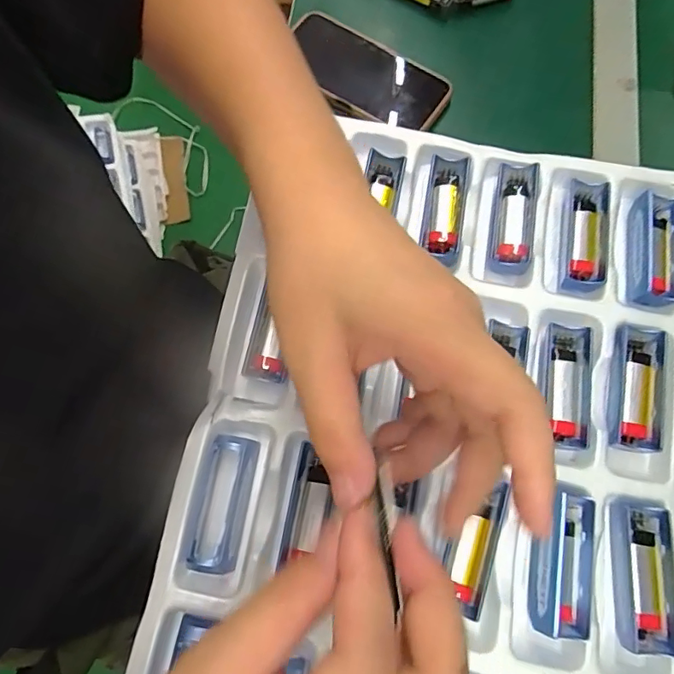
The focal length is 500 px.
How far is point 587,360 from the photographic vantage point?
0.33 meters

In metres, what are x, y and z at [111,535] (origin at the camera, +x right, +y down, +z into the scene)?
(-0.152, 0.134, 0.341)

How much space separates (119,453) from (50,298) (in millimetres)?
117

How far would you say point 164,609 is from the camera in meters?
0.28

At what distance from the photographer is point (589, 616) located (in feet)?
0.93

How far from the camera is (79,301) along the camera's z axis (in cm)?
35.0

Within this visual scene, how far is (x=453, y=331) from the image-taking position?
169 millimetres

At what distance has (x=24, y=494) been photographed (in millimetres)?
332

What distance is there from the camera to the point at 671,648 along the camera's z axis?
277 millimetres

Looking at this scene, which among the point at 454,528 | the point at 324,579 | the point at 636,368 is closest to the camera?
the point at 324,579

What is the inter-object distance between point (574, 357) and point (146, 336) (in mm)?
296

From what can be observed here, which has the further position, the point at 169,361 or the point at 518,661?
the point at 169,361

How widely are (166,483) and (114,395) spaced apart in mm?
73

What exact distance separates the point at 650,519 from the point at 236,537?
0.816 ft

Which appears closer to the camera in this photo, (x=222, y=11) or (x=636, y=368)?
(x=222, y=11)

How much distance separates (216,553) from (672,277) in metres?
0.35

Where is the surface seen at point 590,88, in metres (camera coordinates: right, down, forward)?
(0.255, -0.249, 0.504)

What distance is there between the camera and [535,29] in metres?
0.51

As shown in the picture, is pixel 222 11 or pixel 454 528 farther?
pixel 222 11

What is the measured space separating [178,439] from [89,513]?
0.241 feet

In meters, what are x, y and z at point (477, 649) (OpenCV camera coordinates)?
(0.079, 0.175, 0.279)

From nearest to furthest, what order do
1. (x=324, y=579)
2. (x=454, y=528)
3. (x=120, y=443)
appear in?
(x=324, y=579) → (x=454, y=528) → (x=120, y=443)

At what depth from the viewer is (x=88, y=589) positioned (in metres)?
0.33
